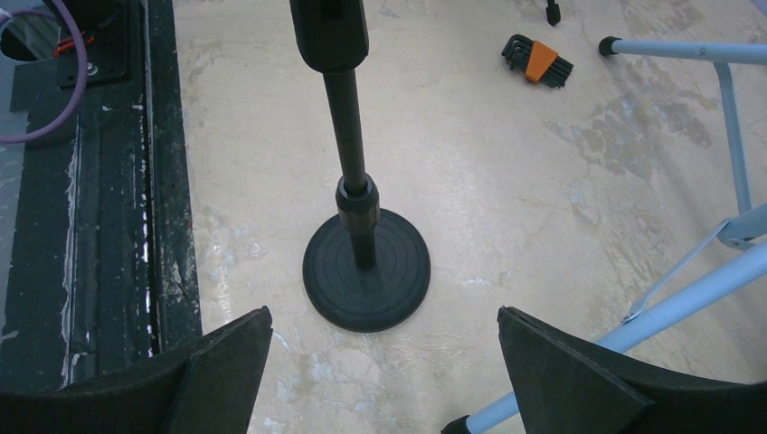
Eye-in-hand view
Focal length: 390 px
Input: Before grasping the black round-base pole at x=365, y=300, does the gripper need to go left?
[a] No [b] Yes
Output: b
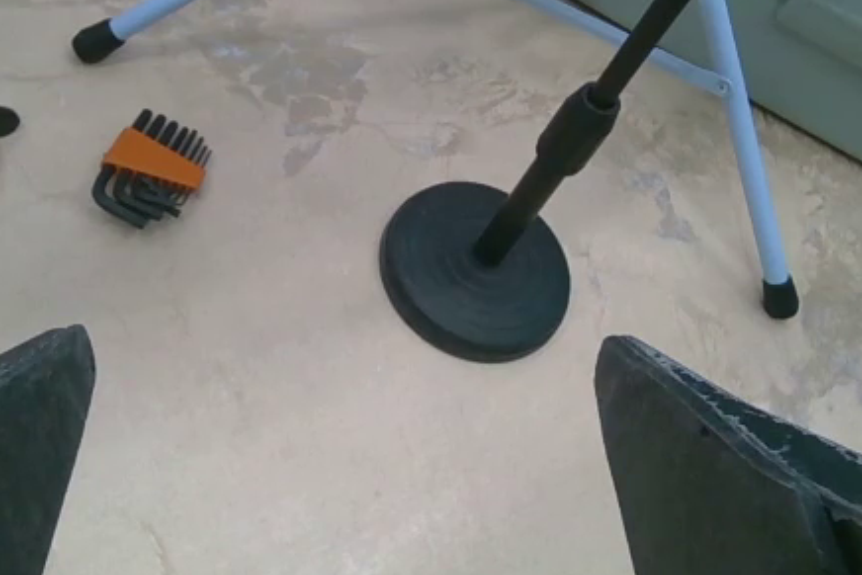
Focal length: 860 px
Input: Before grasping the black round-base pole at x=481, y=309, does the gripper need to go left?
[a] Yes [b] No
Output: b
